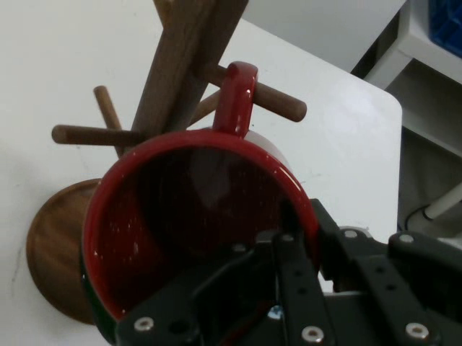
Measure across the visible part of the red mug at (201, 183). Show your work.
Actual size ~ 8.4 cm
Edges: (86, 218), (279, 160)
Size in pixels = sqrt((279 - 86)**2 + (218 - 160)**2) = 202 px
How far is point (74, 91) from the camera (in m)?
0.498
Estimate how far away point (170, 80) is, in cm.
20.8
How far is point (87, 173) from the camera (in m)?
0.452
